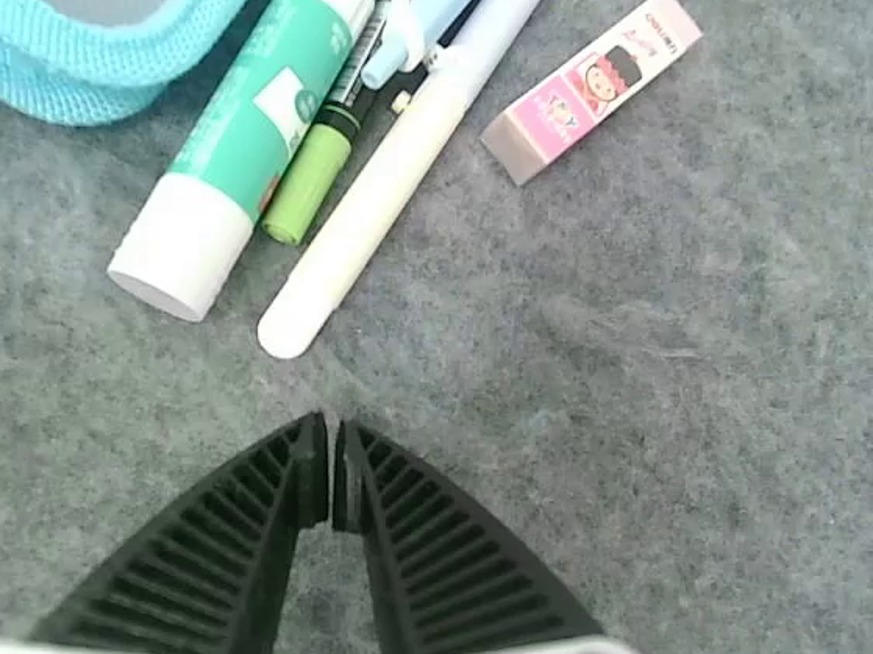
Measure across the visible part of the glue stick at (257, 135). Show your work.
Physical size ≈ 1.9 cm
Edges: (206, 107), (293, 156)
Apparent size = √((293 - 206)² + (156 - 107)²) = 100 px
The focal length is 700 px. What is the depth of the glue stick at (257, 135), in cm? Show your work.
Distance from the camera = focal length × physical size / apparent size = 700 × 1.9 / 100 = 13.3 cm
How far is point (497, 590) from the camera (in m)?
0.087
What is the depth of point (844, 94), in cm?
21.1
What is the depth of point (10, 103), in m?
0.135
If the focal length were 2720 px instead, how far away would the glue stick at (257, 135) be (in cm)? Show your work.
Distance from the camera = focal length × physical size / apparent size = 2720 × 1.9 / 100 = 51.7 cm
